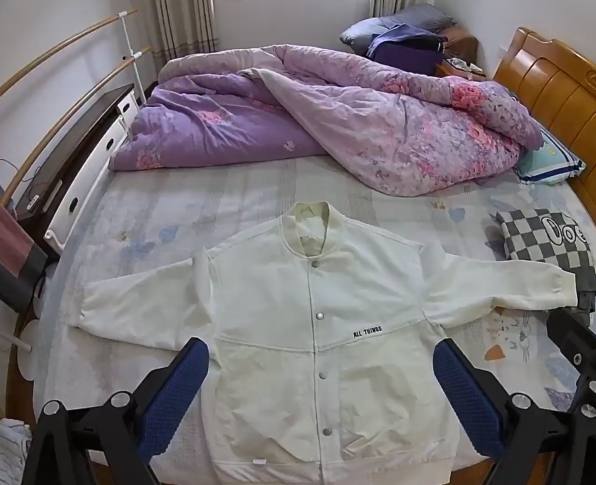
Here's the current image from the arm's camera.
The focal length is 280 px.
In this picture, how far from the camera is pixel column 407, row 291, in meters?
0.598 m.
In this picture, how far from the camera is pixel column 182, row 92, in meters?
1.068 m.
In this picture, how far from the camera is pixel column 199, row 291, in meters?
0.583 m.
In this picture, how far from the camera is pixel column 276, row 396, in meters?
0.478 m.
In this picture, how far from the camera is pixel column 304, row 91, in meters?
0.843 m.
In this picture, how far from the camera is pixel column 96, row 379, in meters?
0.482 m.
